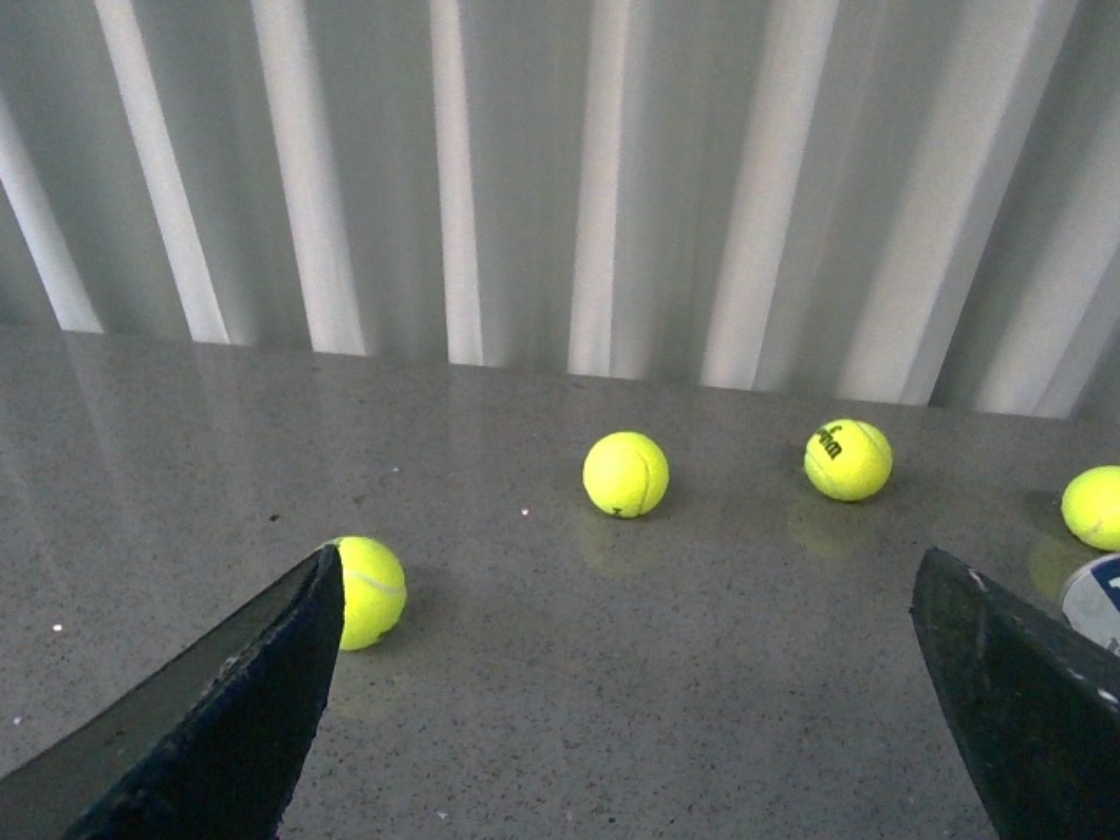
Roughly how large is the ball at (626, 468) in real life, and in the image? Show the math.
Actual size ≈ 6.7 cm
Edges: (626, 431), (626, 517)
Size in the image = 517 - 431 = 86 px
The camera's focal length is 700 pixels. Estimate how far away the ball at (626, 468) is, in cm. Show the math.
Distance from the camera = focal length * actual size / size in the image = 700 * 6.7 / 86 = 54.5 cm
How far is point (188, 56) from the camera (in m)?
0.63
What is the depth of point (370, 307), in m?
0.76
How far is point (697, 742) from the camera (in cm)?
38.7
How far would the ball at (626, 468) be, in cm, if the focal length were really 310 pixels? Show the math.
Distance from the camera = focal length * actual size / size in the image = 310 * 6.7 / 86 = 24.2 cm
